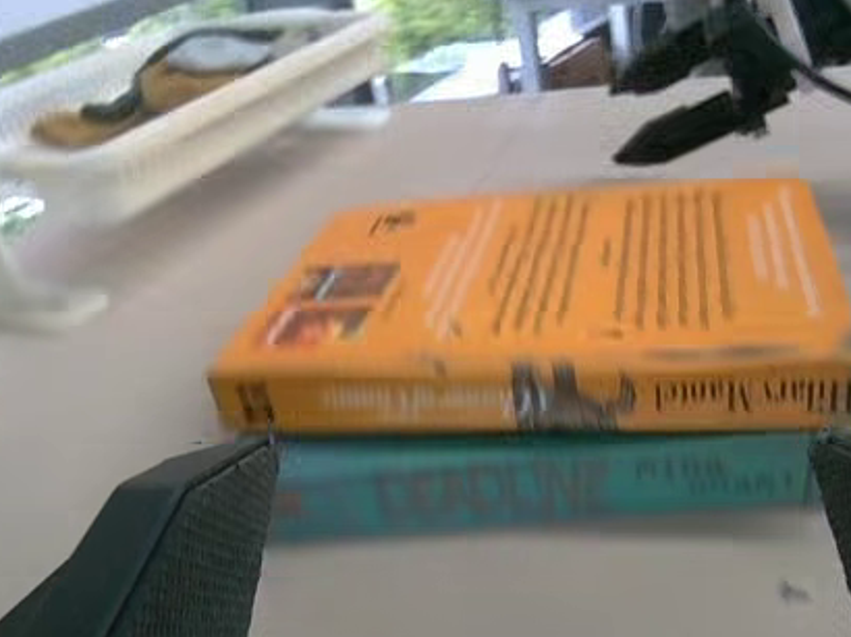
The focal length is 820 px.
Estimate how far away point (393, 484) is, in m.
0.297
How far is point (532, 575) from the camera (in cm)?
27.7
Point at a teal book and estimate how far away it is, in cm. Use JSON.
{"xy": [345, 488], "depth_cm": 29.9}
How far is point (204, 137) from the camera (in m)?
0.523
